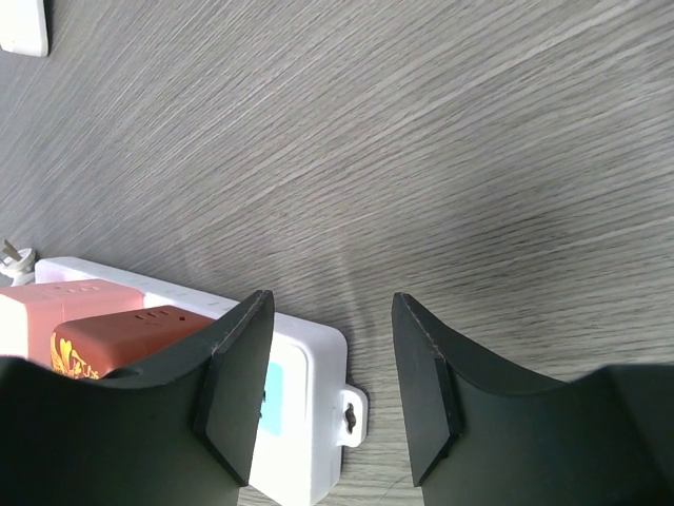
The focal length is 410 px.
Tell me how far into the scene the spot at (529, 69) sits, measured from the camera. Measure in m.
About 0.139 m
Next: the spot at (246, 155) or the dark wood-grain tabletop at (474, 158), which is closer to the camera?
The dark wood-grain tabletop at (474, 158)
distance from camera to the spot at (490, 121), in m?
About 0.148 m
I'm wondering how far the spot at (529, 69) is from the dark wood-grain tabletop at (474, 158). Measure in m.
About 0.034 m
For the spot at (181, 176) and the spot at (379, 163), whose distance to the camera is larger?
The spot at (181, 176)
